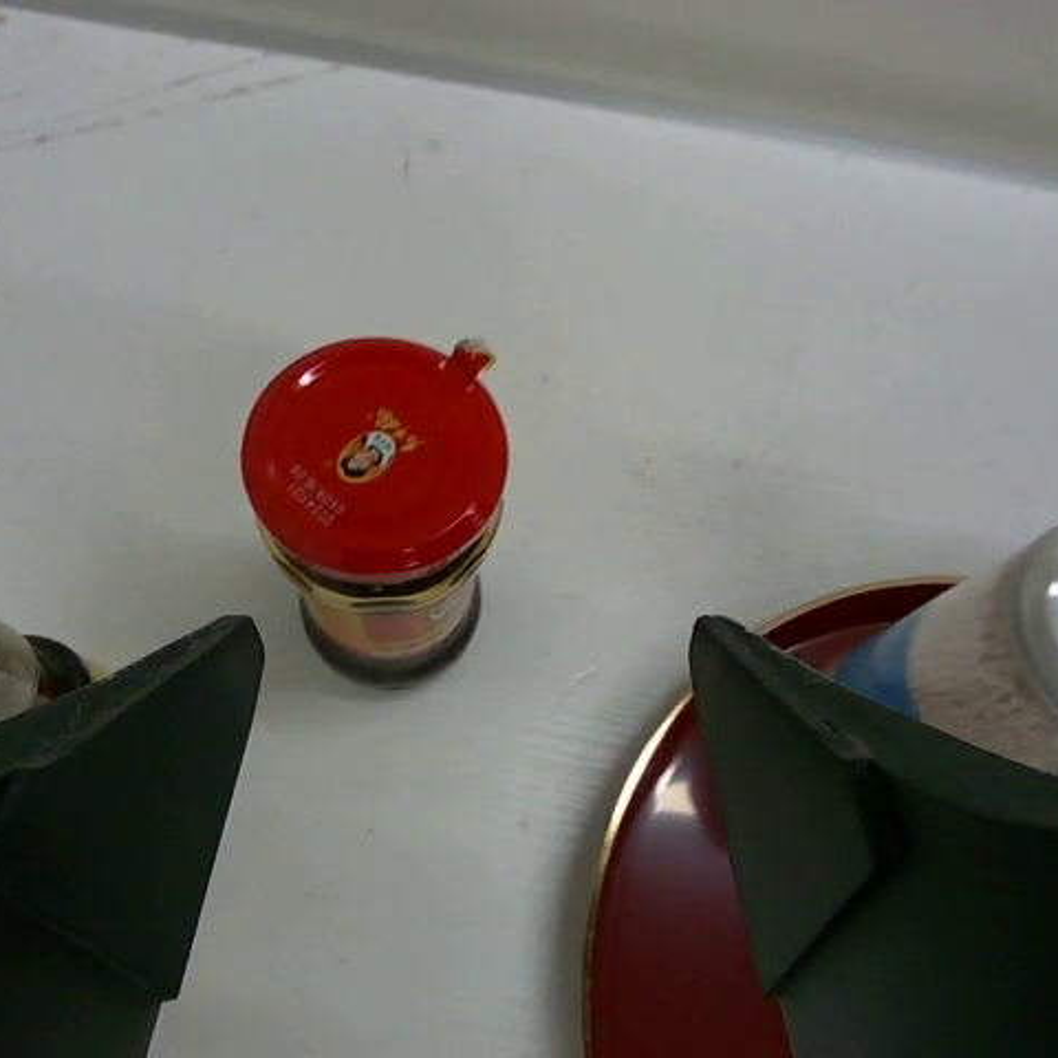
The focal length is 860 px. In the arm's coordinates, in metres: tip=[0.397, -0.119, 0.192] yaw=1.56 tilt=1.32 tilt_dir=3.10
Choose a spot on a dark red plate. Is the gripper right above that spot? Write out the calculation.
Dark red plate: pixel (671, 970)
Going straight down, the gripper lands at: (432, 794)
Gap right in the picture ~ 0.083 m
Gap up in the picture ~ -0.058 m
Picture right, in the arm's axes = (cos(yaw), sin(yaw)) = (cos(1.56), sin(1.56)) = (0.011, 1.000)
Picture up, in the arm's axes = (-sin(yaw), cos(yaw)) = (-1.000, 0.011)
Move = gap right * picture right + gap up * picture up = 0.083 * (0.011, 1.000) + (-0.058) * (-1.000, 0.011) = (0.059, 0.082) m
Target = tip + move = (0.397, -0.119) + (0.059, 0.082) = (0.456, -0.037) m
Length of the move = sqrt(0.059**2 + 0.082**2) = 0.101 m
Lined up (within 0.02 m)? 0.101 >= 0.02, so no
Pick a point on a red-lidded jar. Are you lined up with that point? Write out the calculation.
Red-lidded jar: pixel (375, 439)
Going straight down, the gripper lands at: (432, 794)
Gap right in the picture ~ -0.022 m
Gap up in the picture ~ 0.065 m
Picture right, in the arm's axes = (cos(yaw), sin(yaw)) = (cos(1.56), sin(1.56)) = (0.011, 1.000)
Picture up, in the arm's axes = (-sin(yaw), cos(yaw)) = (-1.000, 0.011)
Move = gap right * picture right + gap up * picture up = -0.022 * (0.011, 1.000) + 0.065 * (-1.000, 0.011) = (-0.065, -0.021) m
Target = tip + move = (0.397, -0.119) + (-0.065, -0.021) = (0.332, -0.140) m
Length of the move = sqrt((-0.065)**2 + (-0.021)**2) = 0.068 m
Lined up (within 0.02 m)? 0.068 >= 0.02, so no
